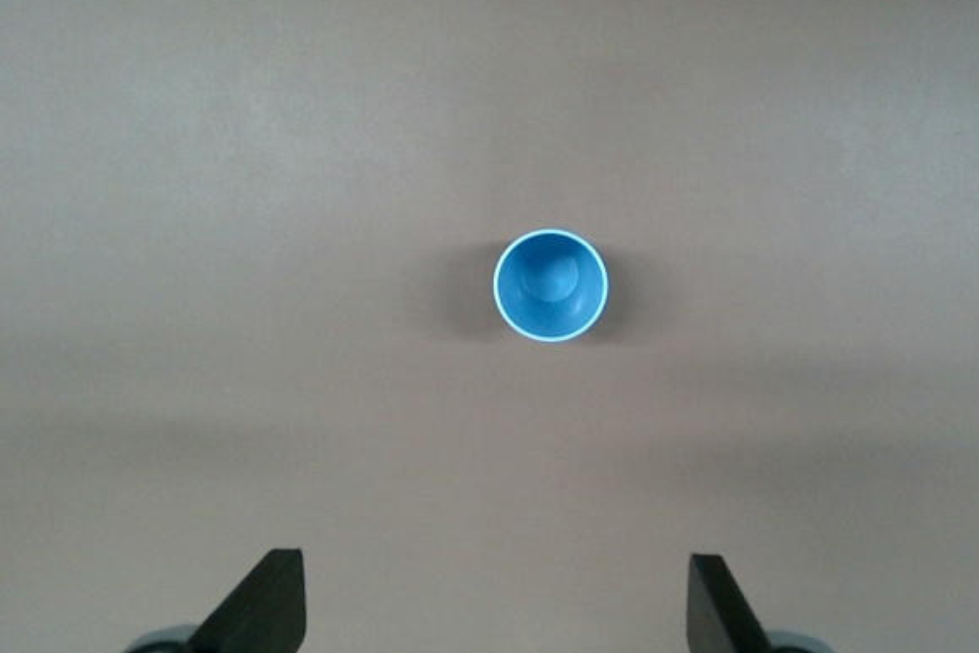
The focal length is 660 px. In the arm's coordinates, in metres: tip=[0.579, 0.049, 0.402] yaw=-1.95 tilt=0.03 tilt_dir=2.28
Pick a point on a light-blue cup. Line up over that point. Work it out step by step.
Light-blue cup: pixel (550, 279)
Going straight down, the gripper lands at: (534, 333)
Offset right in the image ≈ 0.014 m
Offset up in the image ≈ 0.046 m
Image right, in the arm's axes = (cos(yaw), sin(yaw)) = (cos(-1.95), sin(-1.95)) = (-0.370, -0.929)
Image up, in the arm's axes = (-sin(yaw), cos(yaw)) = (0.929, -0.370)
Move = offset right × image right + offset up × image up = 0.014 × (-0.370, -0.929) + 0.046 × (0.929, -0.370) = (0.038, -0.030) m
Goal = tip + move = (0.579, 0.049) + (0.038, -0.030) = (0.617, 0.019) m
Length of the move = √(0.038² + (-0.030)²) = 0.048 m
Lined up already (within 0.02 m)? 0.048 ≥ 0.02, so no
